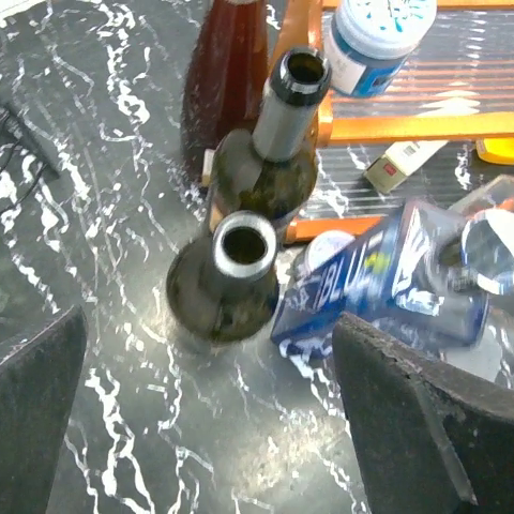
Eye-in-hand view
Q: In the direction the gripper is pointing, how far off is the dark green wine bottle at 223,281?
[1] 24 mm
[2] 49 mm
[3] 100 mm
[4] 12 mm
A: [2] 49 mm
